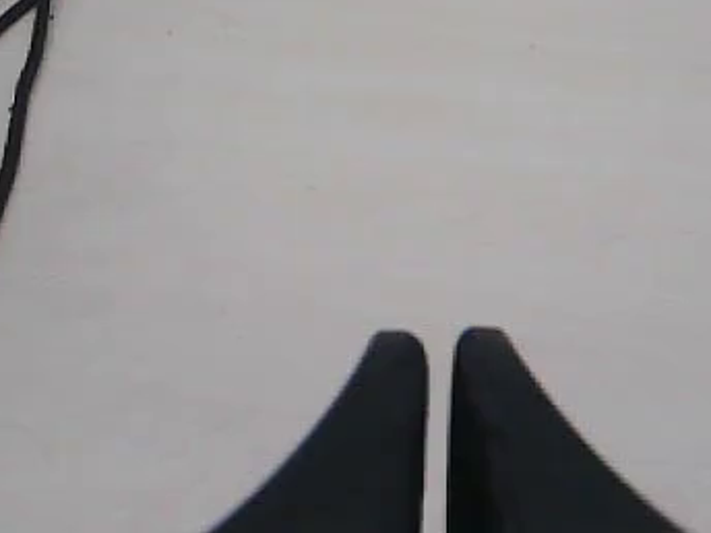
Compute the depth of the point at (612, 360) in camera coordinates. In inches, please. 14.9
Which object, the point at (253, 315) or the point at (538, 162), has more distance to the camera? point at (538, 162)
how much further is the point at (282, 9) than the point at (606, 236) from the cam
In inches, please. 5.5
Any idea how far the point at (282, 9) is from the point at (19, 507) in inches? 13.2
